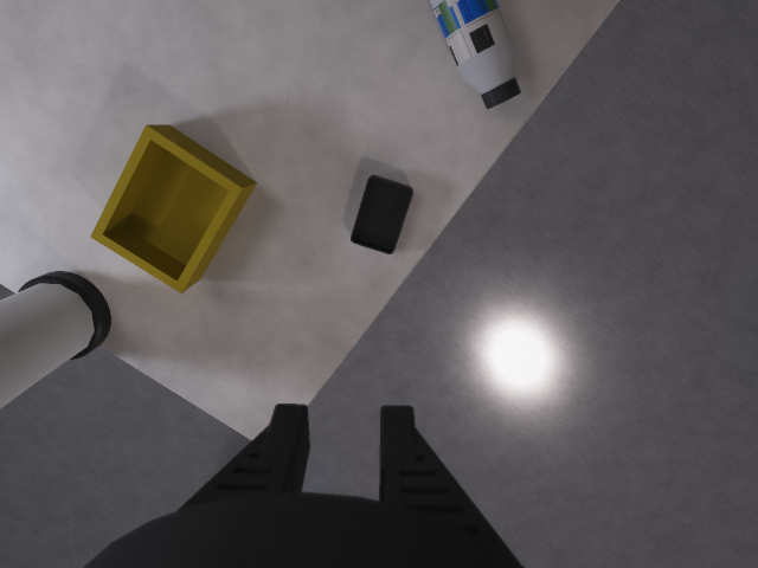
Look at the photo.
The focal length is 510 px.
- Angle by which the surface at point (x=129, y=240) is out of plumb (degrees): 0°
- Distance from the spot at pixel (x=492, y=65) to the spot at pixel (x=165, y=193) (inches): 12.2 inches
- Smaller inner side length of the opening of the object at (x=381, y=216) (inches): 1.5 inches
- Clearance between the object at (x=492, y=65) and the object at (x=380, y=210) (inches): 3.6 inches
